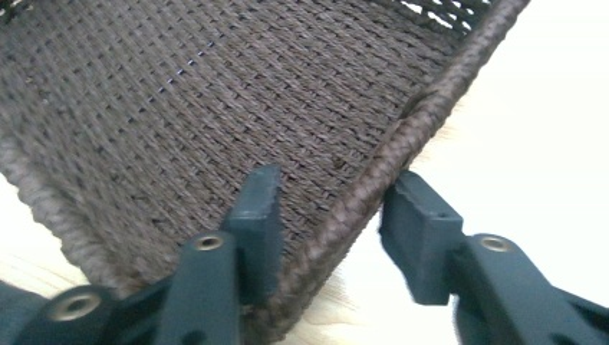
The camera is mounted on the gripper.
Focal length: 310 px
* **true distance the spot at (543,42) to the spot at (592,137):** 9 centimetres.
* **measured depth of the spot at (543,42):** 24 centimetres.
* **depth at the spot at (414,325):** 18 centimetres.
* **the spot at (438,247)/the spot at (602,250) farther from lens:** The spot at (602,250).
